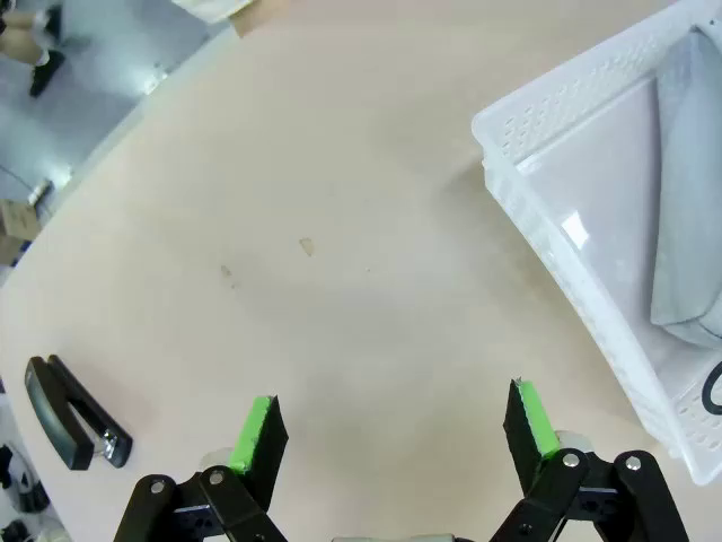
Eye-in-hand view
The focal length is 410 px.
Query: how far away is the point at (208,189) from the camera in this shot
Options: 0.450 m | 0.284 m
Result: 0.284 m
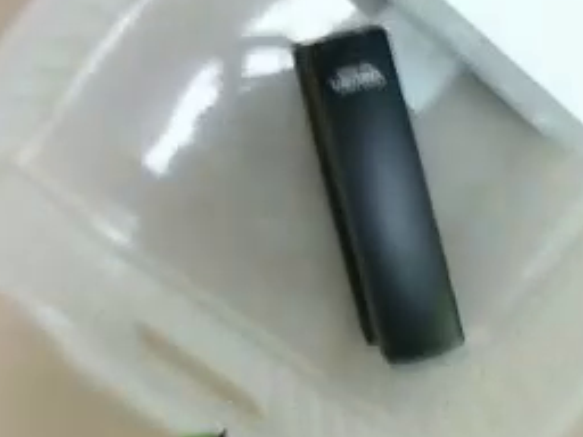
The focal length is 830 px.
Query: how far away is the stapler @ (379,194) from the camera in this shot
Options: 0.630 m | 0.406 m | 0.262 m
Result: 0.262 m
